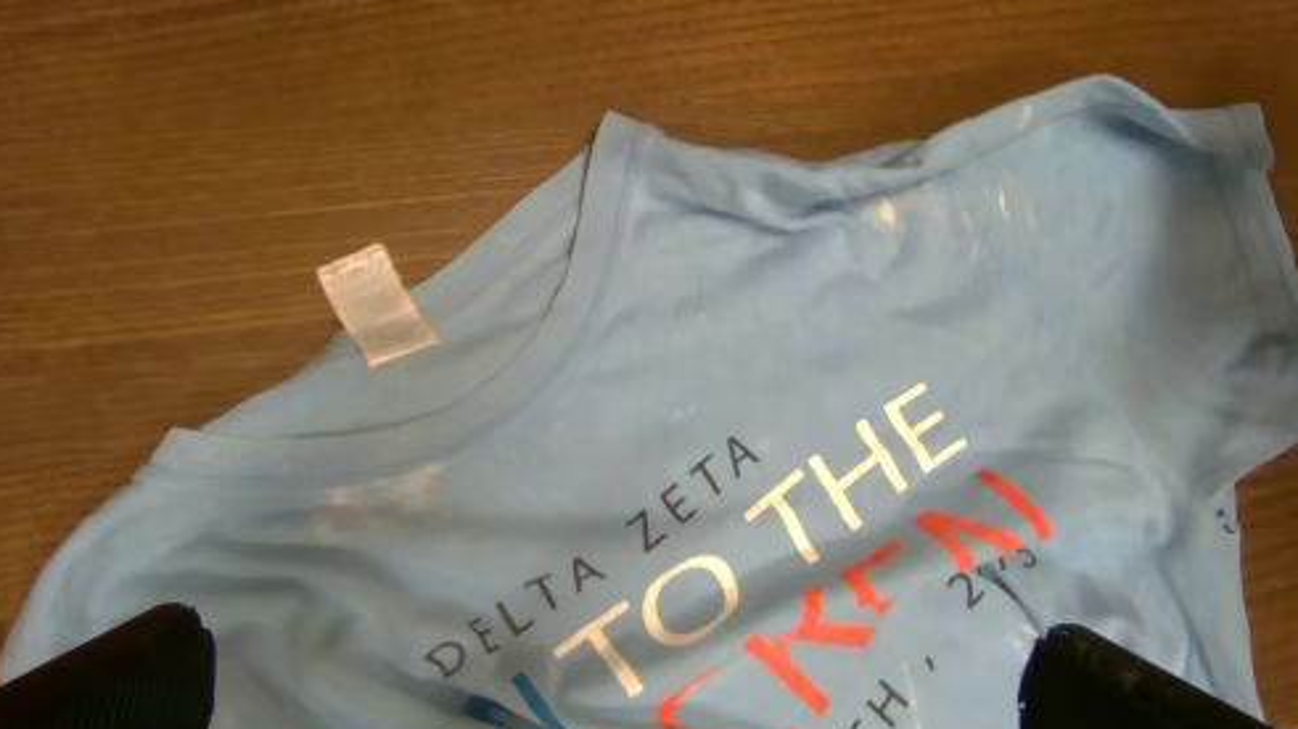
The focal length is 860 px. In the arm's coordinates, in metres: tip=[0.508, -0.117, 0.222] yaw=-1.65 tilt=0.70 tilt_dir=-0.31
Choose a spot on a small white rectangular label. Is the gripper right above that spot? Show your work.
Small white rectangular label: at (384, 320)
Where the gripper would land: (498, 578)
Offset right in the picture ~ -0.046 m
Offset up in the picture ~ 0.094 m
Picture right, in the arm's axes = (cos(yaw), sin(yaw)) = (cos(-1.65), sin(-1.65)) = (-0.079, -0.997)
Picture up, in the arm's axes = (-sin(yaw), cos(yaw)) = (0.997, -0.079)
Move = offset right * picture right + offset up * picture up = -0.046 * (-0.079, -0.997) + 0.094 * (0.997, -0.079) = (0.097, 0.038) m
New position = tip + move = (0.508, -0.117) + (0.097, 0.038) = (0.605, -0.079) m
Length of the move = sqrt(0.097**2 + 0.038**2) = 0.104 m
Lined up (within 0.02 m)? 0.104 >= 0.02, so no
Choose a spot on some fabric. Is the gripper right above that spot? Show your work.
Fabric: at (630, 563)
Where the gripper would land: (498, 578)
Offset right in the picture ~ 0.049 m
Offset up in the picture ~ 0.006 m
Picture right, in the arm's axes = (cos(yaw), sin(yaw)) = (cos(-1.65), sin(-1.65)) = (-0.079, -0.997)
Picture up, in the arm's axes = (-sin(yaw), cos(yaw)) = (0.997, -0.079)
Move = offset right * picture right + offset up * picture up = 0.049 * (-0.079, -0.997) + 0.006 * (0.997, -0.079) = (0.002, -0.049) m
New position = tip + move = (0.508, -0.117) + (0.002, -0.049) = (0.510, -0.166) m
Length of the move = sqrt(0.002**2 + (-0.049)**2) = 0.049 m
Lined up (within 0.02 m)? 0.049 >= 0.02, so no
